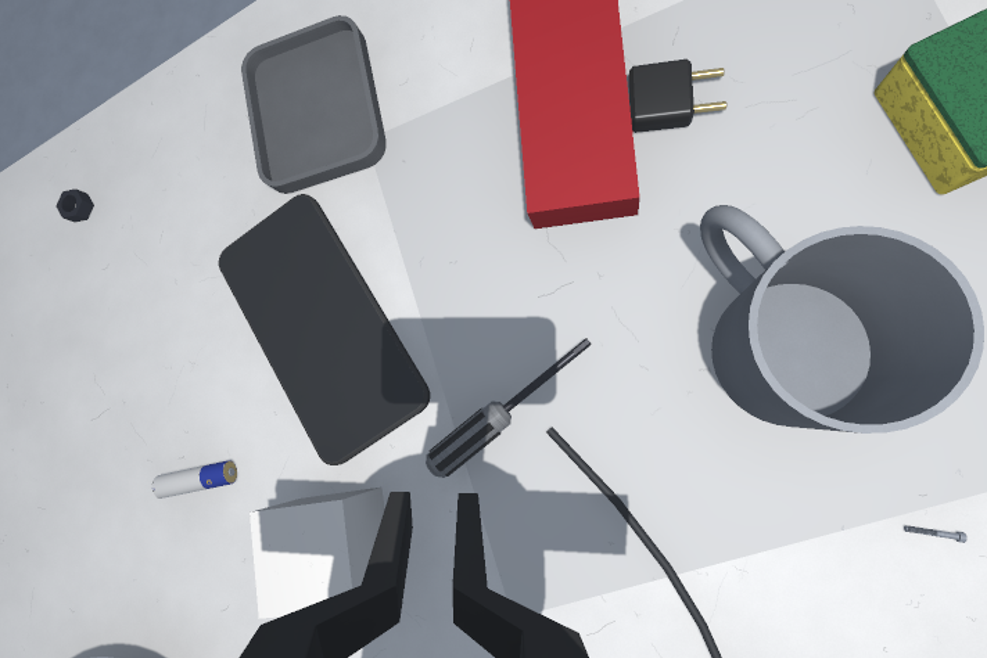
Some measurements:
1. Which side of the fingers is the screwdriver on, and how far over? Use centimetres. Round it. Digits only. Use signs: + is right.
+1
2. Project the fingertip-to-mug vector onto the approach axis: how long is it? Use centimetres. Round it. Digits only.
17
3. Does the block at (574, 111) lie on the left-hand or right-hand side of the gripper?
right
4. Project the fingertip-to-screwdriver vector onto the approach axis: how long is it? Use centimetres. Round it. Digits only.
16
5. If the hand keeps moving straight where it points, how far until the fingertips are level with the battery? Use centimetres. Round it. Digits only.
17
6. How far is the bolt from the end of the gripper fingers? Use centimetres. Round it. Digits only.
28
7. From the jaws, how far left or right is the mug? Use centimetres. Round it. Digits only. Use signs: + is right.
+19
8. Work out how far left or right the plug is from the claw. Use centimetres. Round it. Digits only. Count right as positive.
+10
